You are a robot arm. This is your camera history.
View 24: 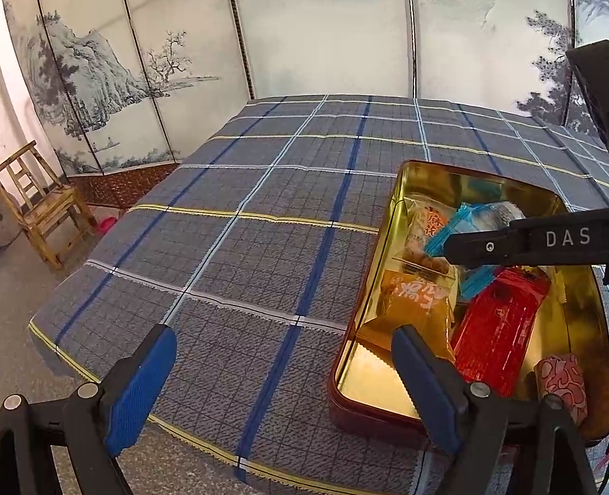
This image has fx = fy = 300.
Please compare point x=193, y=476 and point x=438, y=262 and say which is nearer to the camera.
point x=438, y=262
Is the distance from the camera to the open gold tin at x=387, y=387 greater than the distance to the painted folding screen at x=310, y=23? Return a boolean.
False
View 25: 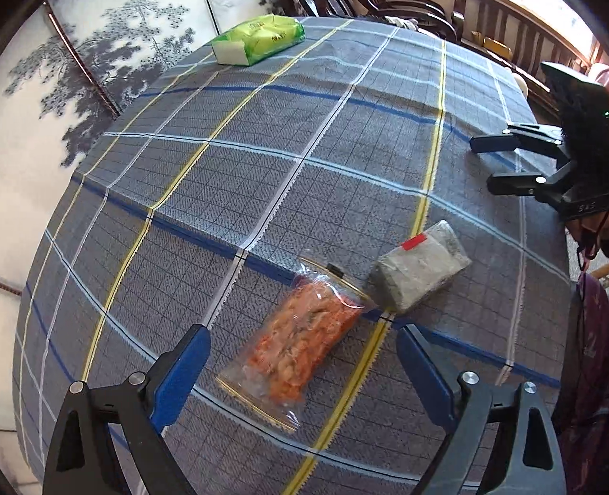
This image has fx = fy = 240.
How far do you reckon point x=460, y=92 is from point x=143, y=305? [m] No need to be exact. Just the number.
0.45
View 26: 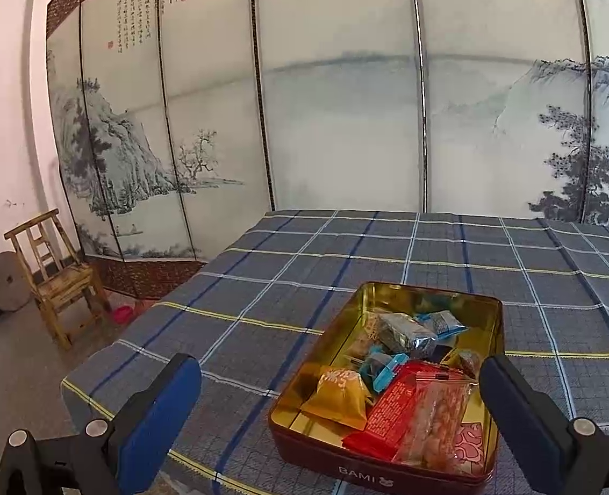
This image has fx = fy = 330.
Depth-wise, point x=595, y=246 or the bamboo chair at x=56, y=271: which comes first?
point x=595, y=246
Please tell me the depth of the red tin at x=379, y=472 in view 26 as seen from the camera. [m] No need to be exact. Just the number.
0.19
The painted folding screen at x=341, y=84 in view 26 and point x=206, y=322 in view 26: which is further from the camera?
painted folding screen at x=341, y=84 in view 26
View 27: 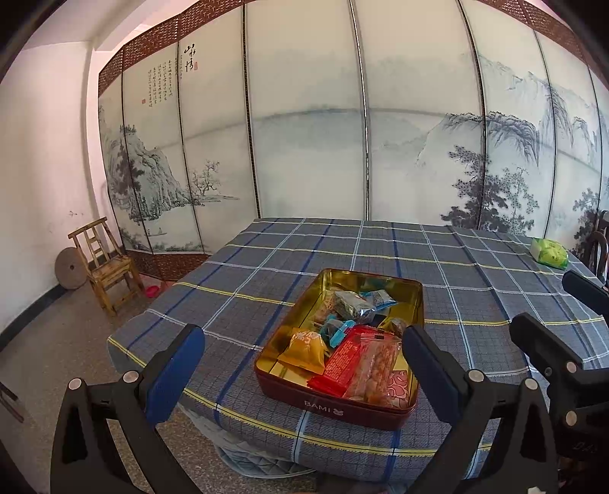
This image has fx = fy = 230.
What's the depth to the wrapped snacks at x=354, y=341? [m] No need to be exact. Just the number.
0.28
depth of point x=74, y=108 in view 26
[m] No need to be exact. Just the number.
1.31
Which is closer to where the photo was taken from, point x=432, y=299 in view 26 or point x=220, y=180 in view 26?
point x=432, y=299 in view 26
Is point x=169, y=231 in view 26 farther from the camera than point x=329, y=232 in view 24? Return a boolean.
True
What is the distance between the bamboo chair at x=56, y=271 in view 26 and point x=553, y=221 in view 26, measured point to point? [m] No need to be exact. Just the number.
2.36
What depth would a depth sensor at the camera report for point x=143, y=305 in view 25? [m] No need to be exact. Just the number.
0.17
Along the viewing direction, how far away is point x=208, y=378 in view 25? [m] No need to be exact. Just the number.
0.14
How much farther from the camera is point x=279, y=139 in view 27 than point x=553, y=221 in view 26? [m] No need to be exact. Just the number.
0.25
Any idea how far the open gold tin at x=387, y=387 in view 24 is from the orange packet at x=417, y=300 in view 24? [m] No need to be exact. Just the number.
0.06
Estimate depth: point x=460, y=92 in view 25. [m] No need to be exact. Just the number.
0.24
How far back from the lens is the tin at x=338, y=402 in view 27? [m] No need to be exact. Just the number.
0.19
